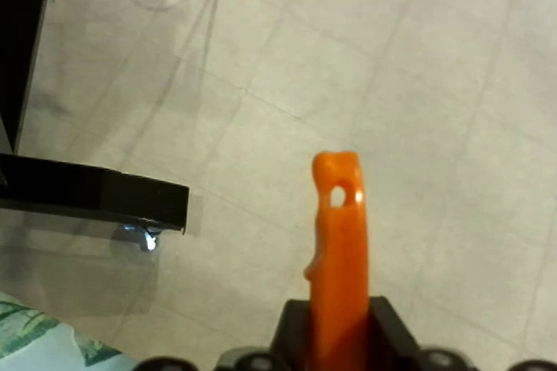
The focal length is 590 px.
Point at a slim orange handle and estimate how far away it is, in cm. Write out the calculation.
Location: (337, 272)
Edge pixels: (310, 305), (368, 305)
Apparent size = 368 − 310 = 58 px
Actual size ≈ 1.6 cm
Distance from the camera = focal length × actual size ÷ apparent size = 590 × 1.6 ÷ 58 = 16.3 cm
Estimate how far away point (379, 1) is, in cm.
130.9
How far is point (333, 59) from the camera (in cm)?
124.6
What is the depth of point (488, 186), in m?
1.215
